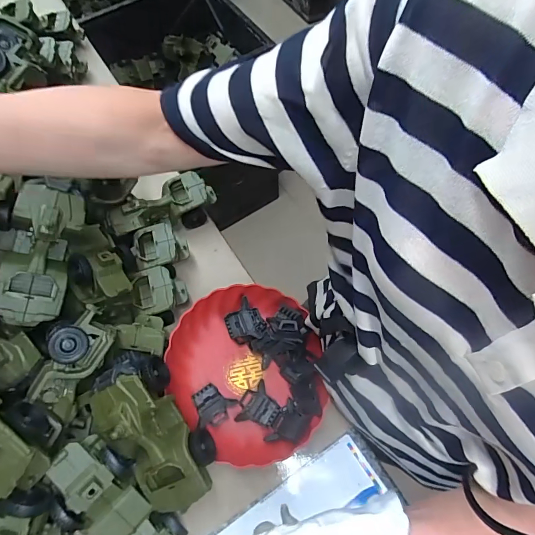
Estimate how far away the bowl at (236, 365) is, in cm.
56.0
